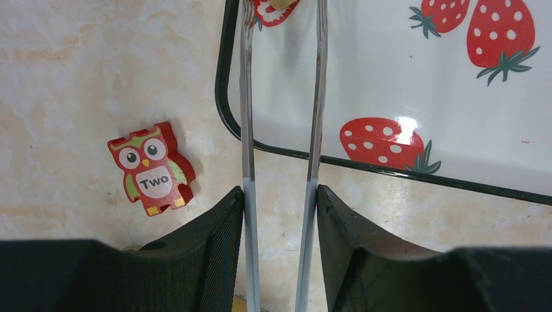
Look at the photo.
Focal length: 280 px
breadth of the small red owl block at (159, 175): 0.05 m.
